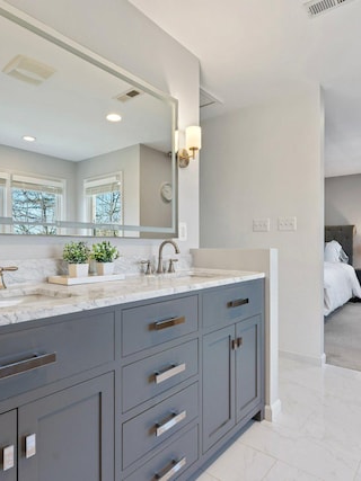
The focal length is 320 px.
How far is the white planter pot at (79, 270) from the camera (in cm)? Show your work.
Opposite edges: (67, 270), (89, 270)
Real size: about 9.8 cm
Size in the image = 89 - 67 = 22 px
Depth = focal length * real size / size in the image = 320 * 9.8 / 22 = 142.5 cm
